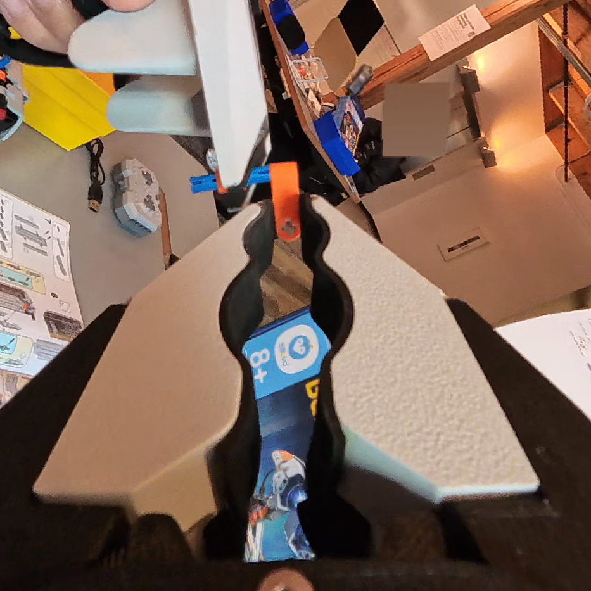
what is distance of the instruction sheet near (x=2, y=296) to the camera
Measure in centimeters.
42.2 cm from the camera.
From the camera's point of view, which is nearer: pixel (x=260, y=374) or pixel (x=440, y=489)?
It looks like pixel (x=440, y=489) is nearer.
I'm wondering how far pixel (x=239, y=206) is from the instruction sheet near (x=2, y=296). Measure in centimeters.
That's roughly 34.9 cm.
Which of pixel (x=239, y=206) and pixel (x=455, y=21) is at the front, depth-wise?
That would be pixel (x=239, y=206).
Relative to the camera, is pixel (x=452, y=484) nearer than pixel (x=352, y=189)? Write 1 for yes and 0 for no.
1
From where this photo was taken, how far away is pixel (x=555, y=396)? Measure in centimeters.
Around 7.9 cm.
